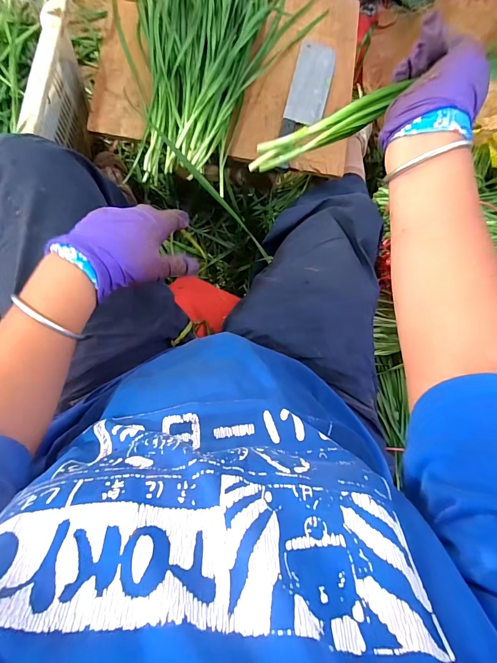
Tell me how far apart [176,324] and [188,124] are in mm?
358

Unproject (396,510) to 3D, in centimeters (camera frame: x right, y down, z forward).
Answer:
(9.0, 10.9, 21.9)

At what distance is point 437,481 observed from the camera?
0.23 metres

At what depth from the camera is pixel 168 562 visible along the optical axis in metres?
0.17

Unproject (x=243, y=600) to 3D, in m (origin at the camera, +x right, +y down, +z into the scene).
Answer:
(-0.002, 0.122, 0.163)

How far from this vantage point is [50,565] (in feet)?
0.54

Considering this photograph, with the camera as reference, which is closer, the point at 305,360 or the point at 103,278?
the point at 103,278

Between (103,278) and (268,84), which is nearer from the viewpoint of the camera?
(103,278)

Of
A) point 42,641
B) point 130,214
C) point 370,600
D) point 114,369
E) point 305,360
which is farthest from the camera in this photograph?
point 305,360

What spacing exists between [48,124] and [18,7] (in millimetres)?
201

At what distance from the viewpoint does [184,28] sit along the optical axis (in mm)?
636

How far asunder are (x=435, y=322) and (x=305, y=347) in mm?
190

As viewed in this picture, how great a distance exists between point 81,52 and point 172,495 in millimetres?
1146

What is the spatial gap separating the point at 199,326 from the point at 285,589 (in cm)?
41.0

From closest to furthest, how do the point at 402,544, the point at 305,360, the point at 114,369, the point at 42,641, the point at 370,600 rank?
the point at 42,641 < the point at 370,600 < the point at 402,544 < the point at 114,369 < the point at 305,360

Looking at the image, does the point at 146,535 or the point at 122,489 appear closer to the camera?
the point at 146,535

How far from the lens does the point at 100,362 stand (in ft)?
1.27

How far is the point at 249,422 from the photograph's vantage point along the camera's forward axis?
29.9cm

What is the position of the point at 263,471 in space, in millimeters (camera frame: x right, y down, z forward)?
(9, 87, 222)

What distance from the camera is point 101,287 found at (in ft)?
0.96

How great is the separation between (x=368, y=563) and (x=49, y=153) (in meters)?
0.51

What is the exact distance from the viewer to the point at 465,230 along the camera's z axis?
0.27 m

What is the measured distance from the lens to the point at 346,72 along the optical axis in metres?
0.69
